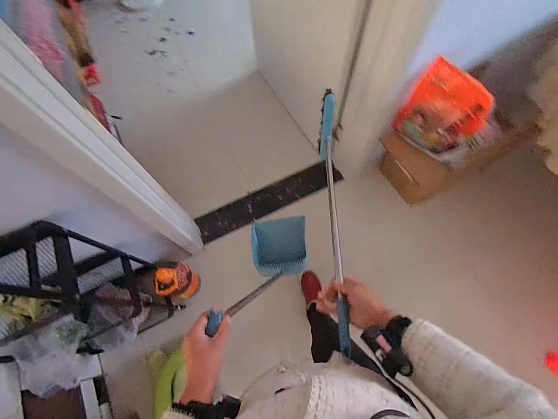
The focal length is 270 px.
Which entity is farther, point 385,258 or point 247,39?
point 247,39

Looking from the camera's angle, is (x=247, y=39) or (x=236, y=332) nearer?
(x=236, y=332)

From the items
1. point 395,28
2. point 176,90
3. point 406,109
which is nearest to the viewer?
point 395,28

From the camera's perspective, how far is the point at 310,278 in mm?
1333

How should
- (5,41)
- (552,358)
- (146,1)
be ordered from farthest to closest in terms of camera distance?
(146,1)
(552,358)
(5,41)

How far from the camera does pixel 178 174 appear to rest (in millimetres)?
1590

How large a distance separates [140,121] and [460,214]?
1935mm

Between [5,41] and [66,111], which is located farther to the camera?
[66,111]

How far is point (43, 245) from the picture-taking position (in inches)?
26.73

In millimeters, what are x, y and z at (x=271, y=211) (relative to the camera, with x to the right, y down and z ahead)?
(-41, 9, 1552)

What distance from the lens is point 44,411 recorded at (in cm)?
88.0

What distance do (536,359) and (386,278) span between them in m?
0.731

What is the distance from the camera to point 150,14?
2133 millimetres

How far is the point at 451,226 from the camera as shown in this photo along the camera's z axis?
4.614 ft

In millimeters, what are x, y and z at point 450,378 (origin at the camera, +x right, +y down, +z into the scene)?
(240, 236, 384)

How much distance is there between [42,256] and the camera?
0.672 meters

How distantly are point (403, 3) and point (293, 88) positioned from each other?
2.738 ft

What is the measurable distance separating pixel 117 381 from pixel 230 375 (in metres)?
0.475

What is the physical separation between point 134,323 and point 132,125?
1.211 m

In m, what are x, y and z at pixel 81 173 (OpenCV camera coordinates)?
(-0.503, -0.092, 0.699)

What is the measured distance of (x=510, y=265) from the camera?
130.6 cm

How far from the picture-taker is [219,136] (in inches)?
65.52

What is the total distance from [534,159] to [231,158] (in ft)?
4.629
